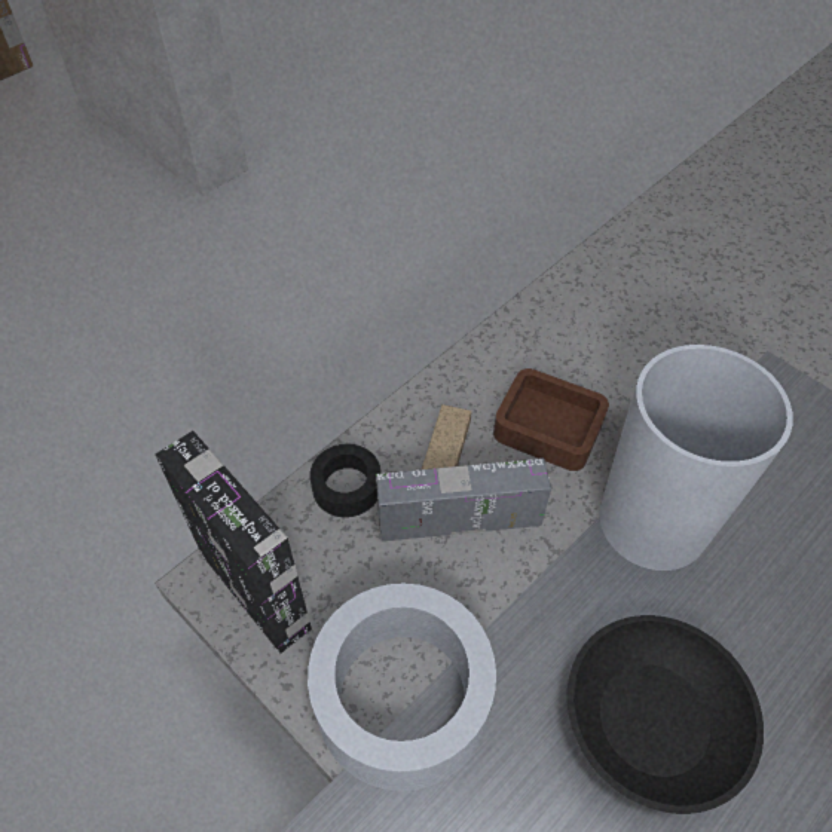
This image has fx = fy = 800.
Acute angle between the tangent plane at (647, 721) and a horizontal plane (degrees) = 0
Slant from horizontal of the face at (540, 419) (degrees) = 0
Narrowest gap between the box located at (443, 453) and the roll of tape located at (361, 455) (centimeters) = 2.7
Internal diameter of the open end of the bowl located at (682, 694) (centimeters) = 10.3
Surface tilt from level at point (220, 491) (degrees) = 0
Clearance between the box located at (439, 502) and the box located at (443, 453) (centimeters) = 0.8
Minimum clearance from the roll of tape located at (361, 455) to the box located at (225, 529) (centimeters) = 5.9
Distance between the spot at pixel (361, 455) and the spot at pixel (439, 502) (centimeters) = 8.2
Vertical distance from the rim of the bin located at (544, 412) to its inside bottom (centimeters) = 1.6
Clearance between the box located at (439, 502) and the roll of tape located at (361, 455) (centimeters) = 0.6
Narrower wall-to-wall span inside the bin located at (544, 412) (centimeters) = 4.8
